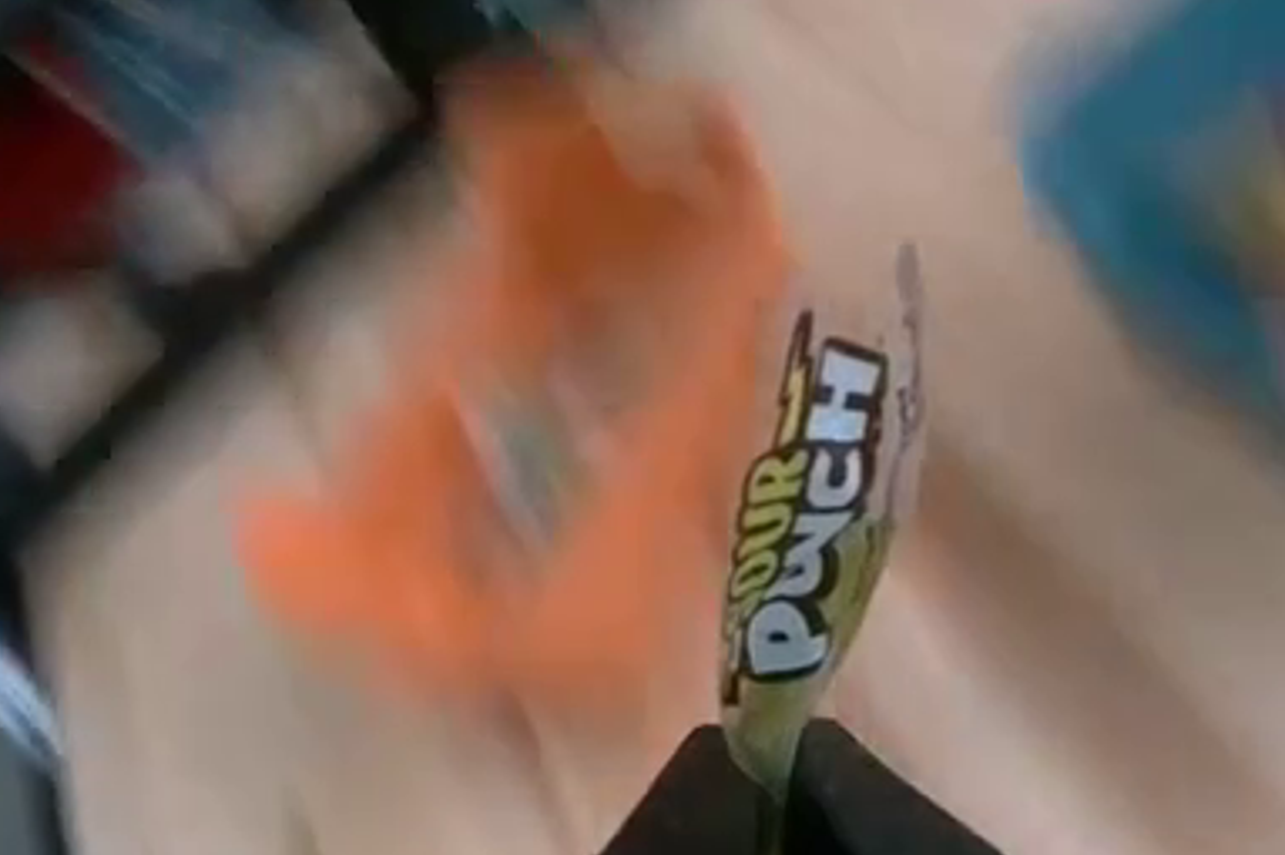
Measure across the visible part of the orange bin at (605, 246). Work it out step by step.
Physical size ≈ 22.6 cm
Edge pixels: (448, 688), (590, 101)
Size in pixels = sqrt((590 - 448)^2 + (688 - 101)^2) = 604 px
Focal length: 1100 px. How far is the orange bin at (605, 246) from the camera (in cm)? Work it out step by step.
Distance = focal length * physical size / size in pixels = 1100 * 22.6 / 604 = 41.2 cm
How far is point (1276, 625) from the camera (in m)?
0.274
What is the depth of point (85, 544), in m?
0.548
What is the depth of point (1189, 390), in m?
0.304
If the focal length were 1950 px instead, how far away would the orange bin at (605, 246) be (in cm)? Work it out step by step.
Distance = focal length * physical size / size in pixels = 1950 * 22.6 / 604 = 73.0 cm
